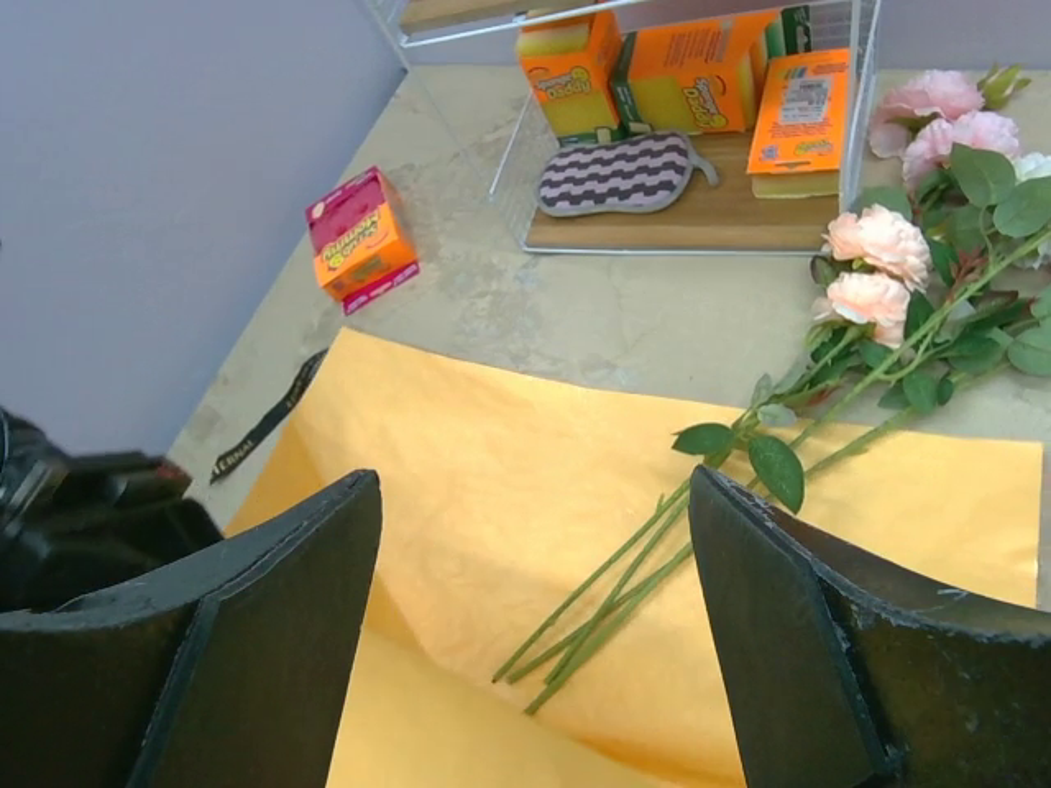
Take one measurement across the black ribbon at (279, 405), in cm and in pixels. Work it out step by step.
True size ≈ 18.0 cm
Edges: (210, 483), (322, 358)
Size in the image = √((322 - 210)² + (483 - 358)²) = 168 px
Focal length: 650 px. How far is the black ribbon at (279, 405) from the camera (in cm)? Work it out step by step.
Depth = focal length · true size / size in the image = 650 · 18.0 / 168 = 69.6 cm
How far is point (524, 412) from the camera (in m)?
0.575
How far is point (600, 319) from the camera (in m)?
0.587
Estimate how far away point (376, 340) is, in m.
0.682
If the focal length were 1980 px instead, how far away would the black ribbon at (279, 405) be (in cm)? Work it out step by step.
Depth = focal length · true size / size in the image = 1980 · 18.0 / 168 = 212.1 cm
